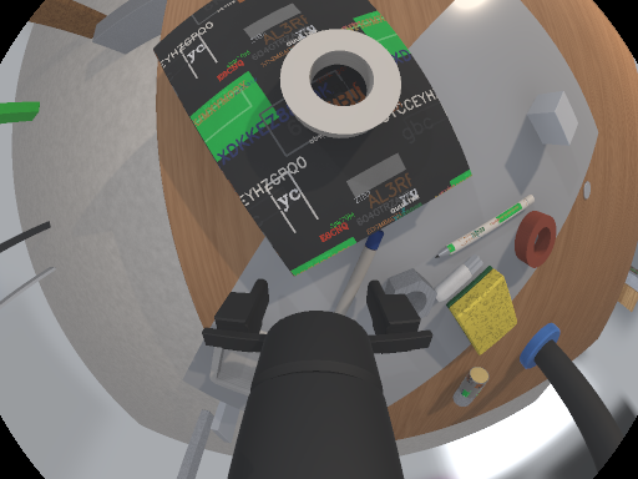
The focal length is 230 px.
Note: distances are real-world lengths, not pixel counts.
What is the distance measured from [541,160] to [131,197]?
67.47 inches

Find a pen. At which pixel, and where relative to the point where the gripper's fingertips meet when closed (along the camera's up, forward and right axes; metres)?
(359,272), offset (0.016, -0.002, 0.031)

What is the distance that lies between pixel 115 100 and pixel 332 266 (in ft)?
5.828

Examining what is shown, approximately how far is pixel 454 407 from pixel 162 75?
59.1cm

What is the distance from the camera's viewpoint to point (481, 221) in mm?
161

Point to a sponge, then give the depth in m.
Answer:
(484,309), 0.164 m

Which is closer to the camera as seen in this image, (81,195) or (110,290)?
(81,195)

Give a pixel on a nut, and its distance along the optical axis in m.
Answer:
(413, 283), 0.158 m

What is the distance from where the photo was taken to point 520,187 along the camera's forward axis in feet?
0.489

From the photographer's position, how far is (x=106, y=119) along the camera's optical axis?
2.909ft

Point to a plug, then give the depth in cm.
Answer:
[457,278], 16.7 cm

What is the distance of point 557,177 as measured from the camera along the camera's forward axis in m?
0.141

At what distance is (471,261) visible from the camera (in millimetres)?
166

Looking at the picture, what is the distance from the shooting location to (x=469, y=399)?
0.214 meters

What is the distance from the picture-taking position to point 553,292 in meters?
0.193

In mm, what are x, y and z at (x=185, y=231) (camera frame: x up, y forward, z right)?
(7, 167, -112)

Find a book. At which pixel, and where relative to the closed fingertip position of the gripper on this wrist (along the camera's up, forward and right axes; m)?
[290, 160], offset (0.086, -0.045, -0.015)

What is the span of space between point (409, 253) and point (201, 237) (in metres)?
0.170

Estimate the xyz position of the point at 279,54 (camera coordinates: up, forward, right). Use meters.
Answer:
(0.109, 0.100, -0.023)

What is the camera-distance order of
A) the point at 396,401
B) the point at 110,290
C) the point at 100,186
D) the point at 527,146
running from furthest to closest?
the point at 110,290, the point at 100,186, the point at 396,401, the point at 527,146

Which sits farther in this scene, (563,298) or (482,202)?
(563,298)

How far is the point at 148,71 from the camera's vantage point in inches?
32.03
